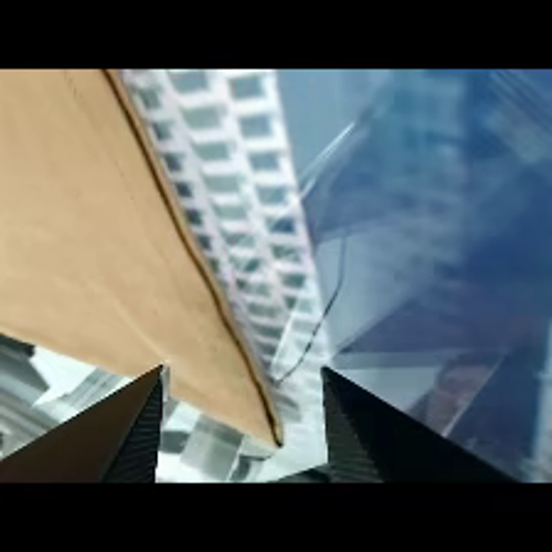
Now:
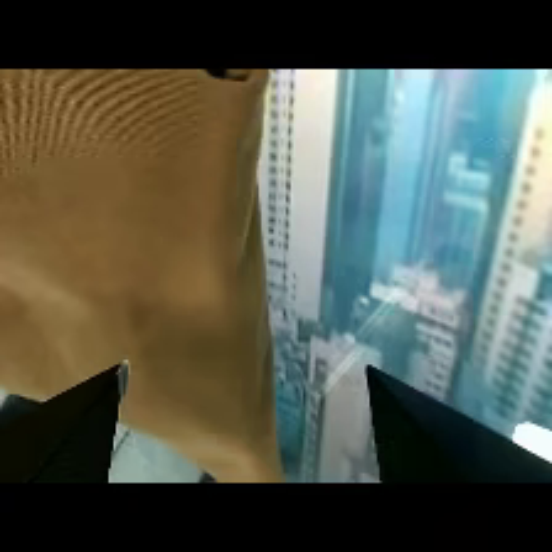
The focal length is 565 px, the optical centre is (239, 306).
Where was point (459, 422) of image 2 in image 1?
on the gripper
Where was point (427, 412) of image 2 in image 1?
on the gripper
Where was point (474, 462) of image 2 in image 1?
on the gripper
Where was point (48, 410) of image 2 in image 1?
on the gripper
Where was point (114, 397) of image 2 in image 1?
on the gripper
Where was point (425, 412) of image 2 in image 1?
on the gripper
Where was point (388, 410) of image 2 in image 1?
on the gripper
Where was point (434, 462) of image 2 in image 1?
on the gripper
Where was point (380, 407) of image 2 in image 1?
on the gripper
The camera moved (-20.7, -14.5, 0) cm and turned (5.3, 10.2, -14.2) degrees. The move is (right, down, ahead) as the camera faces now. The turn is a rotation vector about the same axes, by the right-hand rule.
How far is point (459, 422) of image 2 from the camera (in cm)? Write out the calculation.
In image 1: it moves with the camera, so can't triangulate
Estimated depth ≈ 15.2 cm
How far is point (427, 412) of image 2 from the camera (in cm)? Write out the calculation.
In image 1: it moves with the camera, so can't triangulate
Estimated depth ≈ 15.8 cm
